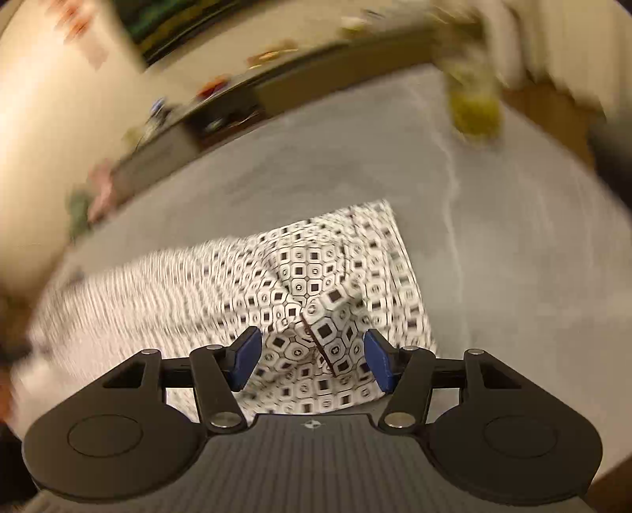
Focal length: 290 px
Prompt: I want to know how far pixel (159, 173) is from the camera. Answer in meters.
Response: 1.674

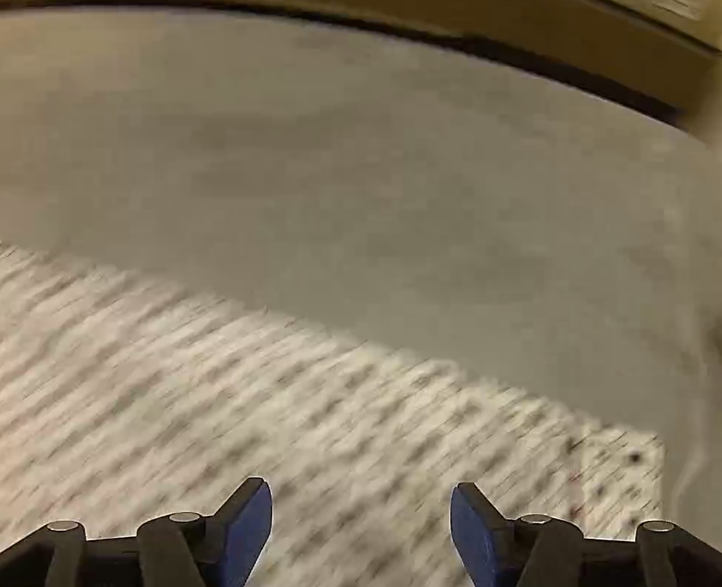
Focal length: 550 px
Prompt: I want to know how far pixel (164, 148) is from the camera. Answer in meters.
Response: 0.269

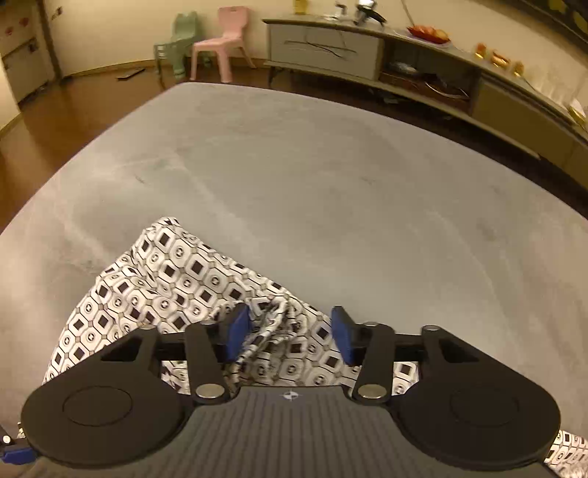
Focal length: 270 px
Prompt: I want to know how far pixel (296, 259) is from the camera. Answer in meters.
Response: 0.208

